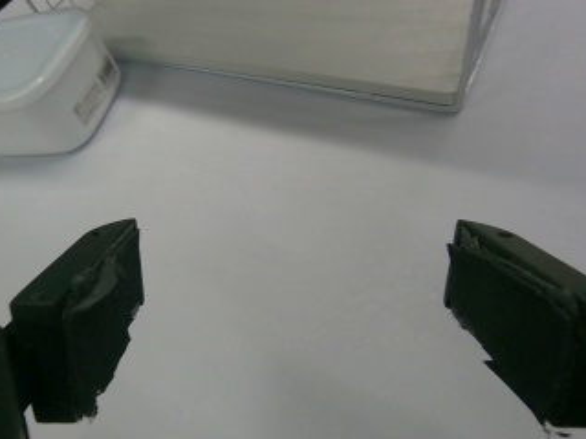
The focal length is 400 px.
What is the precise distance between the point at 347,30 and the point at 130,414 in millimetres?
286

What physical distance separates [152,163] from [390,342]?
0.200 m

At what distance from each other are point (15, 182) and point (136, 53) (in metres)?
0.152

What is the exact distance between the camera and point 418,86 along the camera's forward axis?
252 millimetres

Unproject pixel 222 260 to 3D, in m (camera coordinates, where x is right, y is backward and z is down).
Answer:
(-0.041, -0.229, 0.024)

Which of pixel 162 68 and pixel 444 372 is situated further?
pixel 162 68

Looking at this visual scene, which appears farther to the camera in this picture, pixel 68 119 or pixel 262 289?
pixel 68 119

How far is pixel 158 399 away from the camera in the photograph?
19.2 cm

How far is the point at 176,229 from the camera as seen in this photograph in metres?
0.247

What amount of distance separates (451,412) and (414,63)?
0.205 meters

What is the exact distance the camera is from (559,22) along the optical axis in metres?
0.277

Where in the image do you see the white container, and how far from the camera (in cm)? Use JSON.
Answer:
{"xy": [17, 83], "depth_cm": 26.1}

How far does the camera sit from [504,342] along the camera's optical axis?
7.9 centimetres

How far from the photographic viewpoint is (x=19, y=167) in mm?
311

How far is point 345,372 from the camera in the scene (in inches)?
7.29

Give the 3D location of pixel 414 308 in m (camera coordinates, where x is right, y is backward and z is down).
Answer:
(0.058, -0.195, 0.042)

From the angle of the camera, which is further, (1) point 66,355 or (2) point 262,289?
(2) point 262,289

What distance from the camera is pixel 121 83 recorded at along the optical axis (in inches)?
13.61
